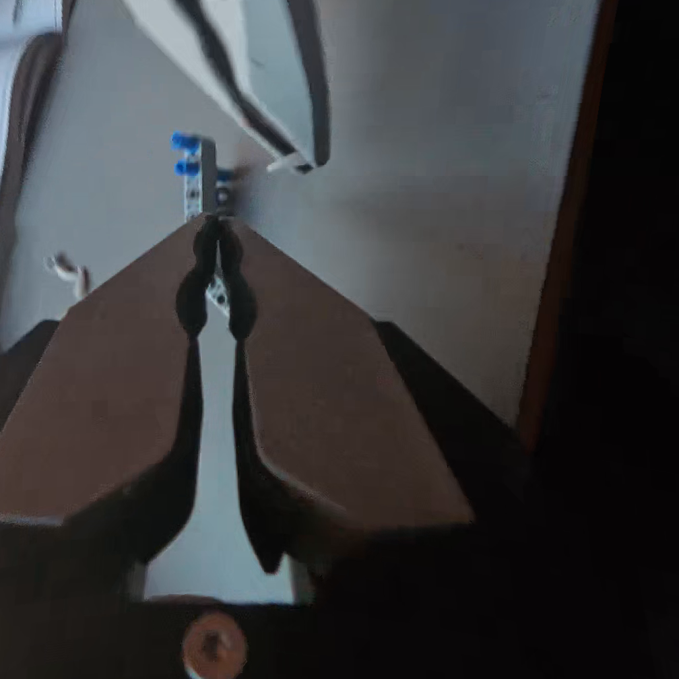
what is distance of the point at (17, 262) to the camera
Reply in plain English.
About 230 millimetres.
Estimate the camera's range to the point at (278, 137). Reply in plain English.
Roughly 134 millimetres.
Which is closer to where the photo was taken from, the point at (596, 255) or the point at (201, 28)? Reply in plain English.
Closer: the point at (201, 28)
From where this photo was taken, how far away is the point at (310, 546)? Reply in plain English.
75 millimetres, roughly.
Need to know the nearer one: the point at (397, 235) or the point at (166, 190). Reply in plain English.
The point at (397, 235), by the look of it.
